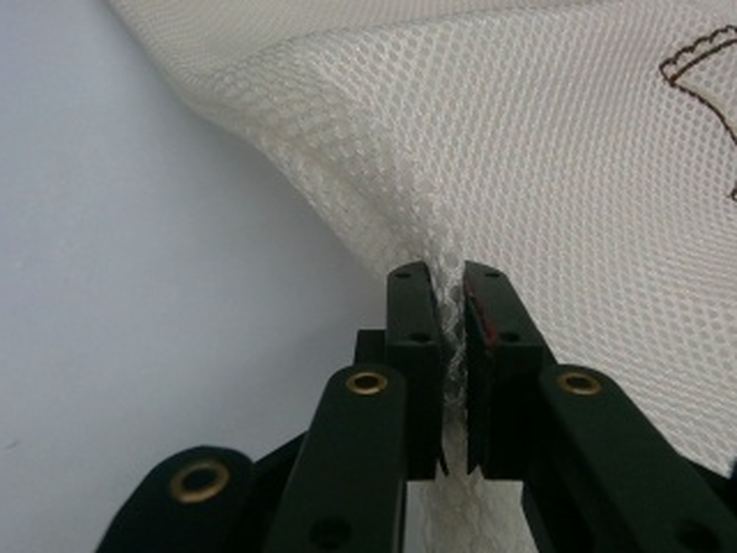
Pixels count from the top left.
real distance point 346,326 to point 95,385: 7.1 cm
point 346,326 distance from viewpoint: 15.2 cm
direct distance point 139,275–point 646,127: 18.1 cm
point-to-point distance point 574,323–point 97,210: 15.6 cm
